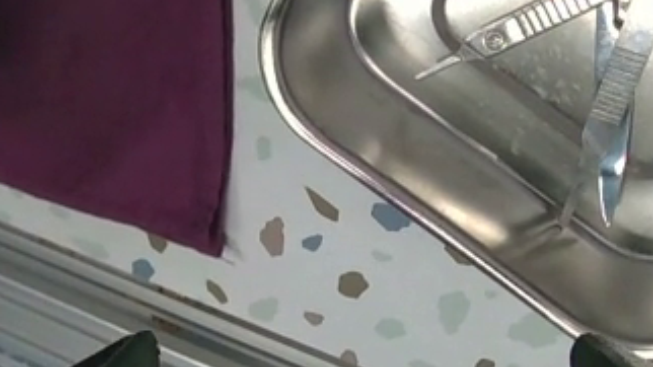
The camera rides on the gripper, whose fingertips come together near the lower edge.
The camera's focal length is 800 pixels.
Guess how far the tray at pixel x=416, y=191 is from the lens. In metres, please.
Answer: 0.262 metres
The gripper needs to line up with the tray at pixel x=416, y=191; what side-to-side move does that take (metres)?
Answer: 0.016 metres to the right
